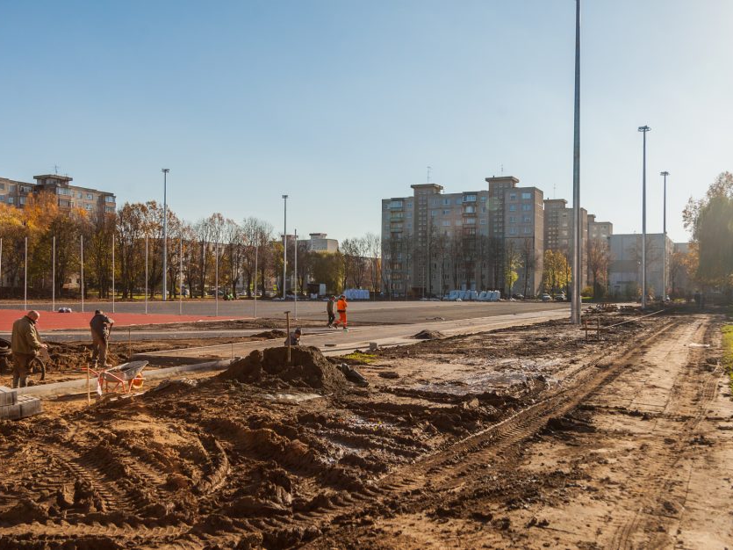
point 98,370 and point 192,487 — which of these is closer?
point 192,487

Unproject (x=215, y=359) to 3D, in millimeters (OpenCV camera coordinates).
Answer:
(-4090, 2299, 16480)

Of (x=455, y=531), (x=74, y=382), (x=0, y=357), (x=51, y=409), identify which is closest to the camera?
(x=455, y=531)

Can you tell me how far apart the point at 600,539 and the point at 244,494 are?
3.22 metres

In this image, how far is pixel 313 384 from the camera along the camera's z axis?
1203 centimetres

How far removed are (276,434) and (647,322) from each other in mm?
34776

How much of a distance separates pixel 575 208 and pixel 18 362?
1114 inches

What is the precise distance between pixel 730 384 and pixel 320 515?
11.0 metres

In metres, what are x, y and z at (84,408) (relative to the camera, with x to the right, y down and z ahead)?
(-4.80, 2.27, 10.39)

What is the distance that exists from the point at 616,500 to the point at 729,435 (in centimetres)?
363

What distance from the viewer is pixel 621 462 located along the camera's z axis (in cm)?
705

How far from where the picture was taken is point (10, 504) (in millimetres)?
5490

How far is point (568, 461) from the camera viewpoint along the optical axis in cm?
710

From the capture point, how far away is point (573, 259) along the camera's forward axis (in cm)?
3107

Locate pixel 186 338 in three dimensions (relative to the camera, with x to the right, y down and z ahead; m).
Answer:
(-7.43, 2.63, 25.14)

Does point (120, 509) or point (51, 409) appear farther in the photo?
point (51, 409)

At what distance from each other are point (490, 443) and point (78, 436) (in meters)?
5.45

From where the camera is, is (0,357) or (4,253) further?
(4,253)

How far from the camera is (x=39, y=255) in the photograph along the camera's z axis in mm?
71729

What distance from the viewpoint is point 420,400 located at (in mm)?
11096

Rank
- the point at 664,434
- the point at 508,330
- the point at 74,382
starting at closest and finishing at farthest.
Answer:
the point at 664,434
the point at 74,382
the point at 508,330

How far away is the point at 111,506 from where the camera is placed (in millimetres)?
5513

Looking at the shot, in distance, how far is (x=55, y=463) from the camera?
6.88m
